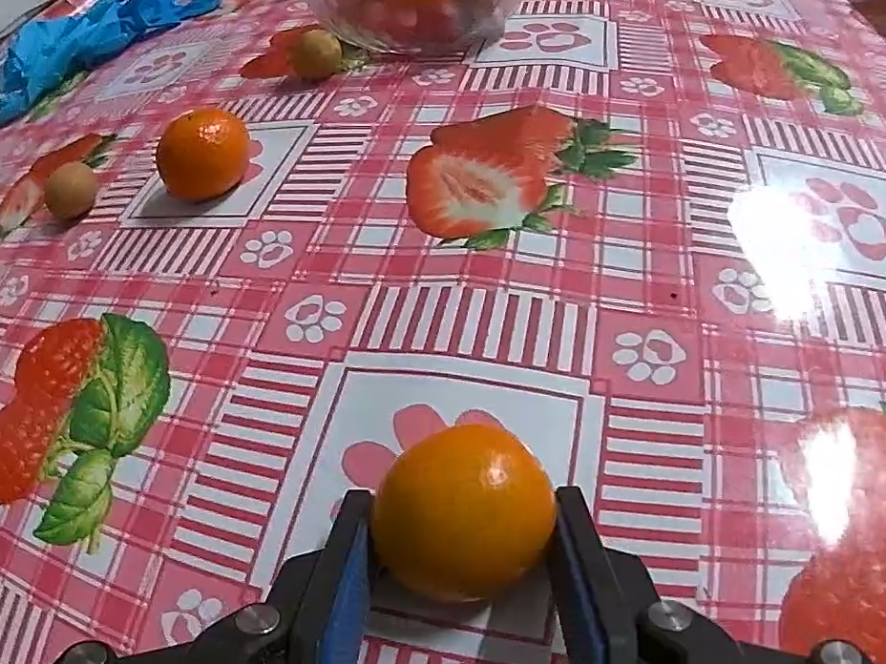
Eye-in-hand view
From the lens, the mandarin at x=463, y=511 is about 9.7 cm away.
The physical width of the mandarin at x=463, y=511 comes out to 3.5 cm.
